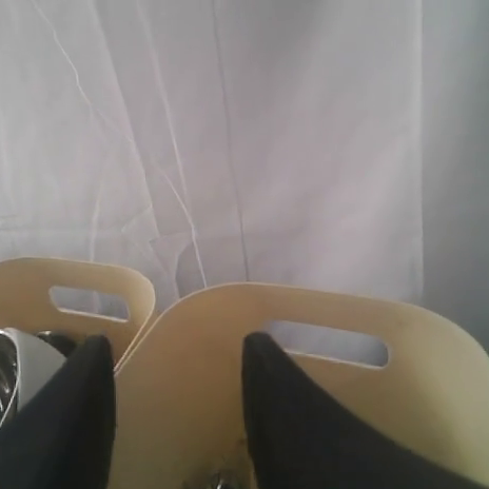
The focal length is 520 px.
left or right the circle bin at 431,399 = Right.
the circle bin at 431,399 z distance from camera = 28 cm.
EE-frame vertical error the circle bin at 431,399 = 11 cm down.
